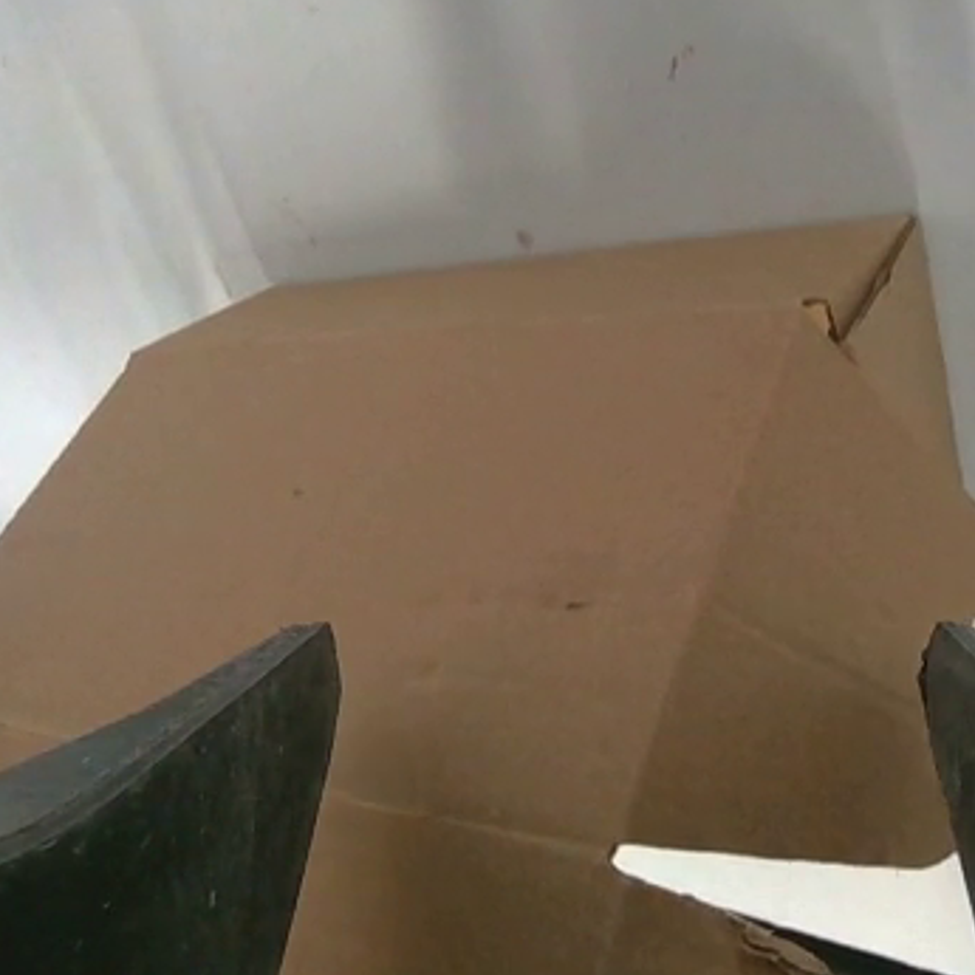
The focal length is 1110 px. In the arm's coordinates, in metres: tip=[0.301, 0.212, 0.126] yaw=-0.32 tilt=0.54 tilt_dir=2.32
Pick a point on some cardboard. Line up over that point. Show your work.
Cardboard: at (628, 521)
Going straight down, the gripper lands at: (615, 621)
Error right in the picture ~ -0.004 m
Error up in the picture ~ 0.007 m
Picture right, in the arm's axes = (cos(yaw), sin(yaw)) = (cos(-0.32), sin(-0.32)) = (0.949, -0.315)
Picture up, in the arm's axes = (-sin(yaw), cos(yaw)) = (0.315, 0.949)
Move = error right * picture right + error up * picture up = -0.004 * (0.949, -0.315) + 0.007 * (0.315, 0.949) = (-0.002, 0.008) m
Target = tip + move = (0.301, 0.212) + (-0.002, 0.008) = (0.299, 0.220) m
Length of the move = sqrt((-0.002)**2 + 0.008**2) = 0.008 m
Lined up before the move (within 0.02 m)? 0.008 < 0.02, so yes
